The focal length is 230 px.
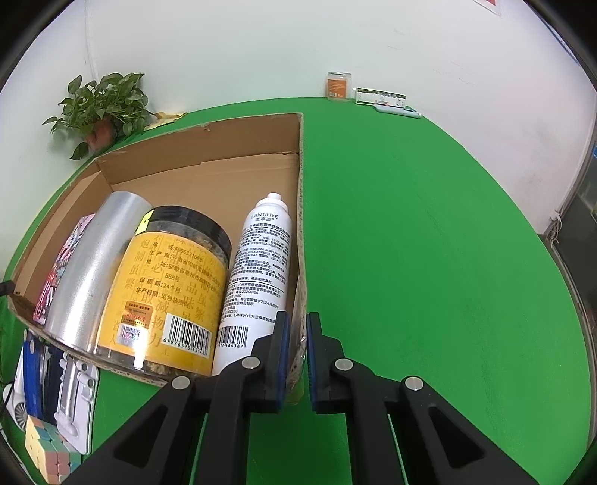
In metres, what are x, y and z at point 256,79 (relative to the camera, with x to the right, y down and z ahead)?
(-0.154, -0.651, 0.635)

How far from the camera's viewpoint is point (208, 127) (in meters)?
0.276

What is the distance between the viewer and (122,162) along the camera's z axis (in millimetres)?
296

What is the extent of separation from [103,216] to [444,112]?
1.086 metres

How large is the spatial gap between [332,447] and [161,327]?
13.3cm

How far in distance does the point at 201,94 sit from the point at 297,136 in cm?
71.1

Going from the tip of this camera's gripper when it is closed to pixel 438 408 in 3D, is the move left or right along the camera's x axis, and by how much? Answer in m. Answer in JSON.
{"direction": "right", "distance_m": 0.042}

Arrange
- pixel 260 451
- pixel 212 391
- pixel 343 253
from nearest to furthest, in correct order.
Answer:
1. pixel 212 391
2. pixel 260 451
3. pixel 343 253

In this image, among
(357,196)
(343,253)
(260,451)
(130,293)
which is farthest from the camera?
(357,196)

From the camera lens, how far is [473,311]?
0.174m

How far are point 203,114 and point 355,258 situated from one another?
756mm

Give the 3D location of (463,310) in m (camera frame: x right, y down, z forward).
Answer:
(0.159, 0.049, 0.177)

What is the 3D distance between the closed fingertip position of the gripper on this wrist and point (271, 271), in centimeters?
3.5

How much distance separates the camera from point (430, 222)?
25.4cm

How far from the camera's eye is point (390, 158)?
0.359 metres

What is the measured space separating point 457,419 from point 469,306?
181mm

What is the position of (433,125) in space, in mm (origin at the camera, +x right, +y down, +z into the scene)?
(404, -401, 520)

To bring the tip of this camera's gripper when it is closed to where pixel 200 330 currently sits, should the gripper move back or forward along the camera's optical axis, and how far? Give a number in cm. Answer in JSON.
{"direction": "back", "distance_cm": 2.2}

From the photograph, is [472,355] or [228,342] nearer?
[228,342]

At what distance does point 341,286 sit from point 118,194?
0.229m

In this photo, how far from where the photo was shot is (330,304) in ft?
0.636

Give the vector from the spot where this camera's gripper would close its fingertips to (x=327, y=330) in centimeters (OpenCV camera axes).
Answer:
(2.2, 2.1, 5.0)

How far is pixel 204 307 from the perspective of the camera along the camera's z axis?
114 millimetres

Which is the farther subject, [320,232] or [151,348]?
[320,232]

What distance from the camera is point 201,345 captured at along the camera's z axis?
105 mm

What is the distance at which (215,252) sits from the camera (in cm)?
13.6
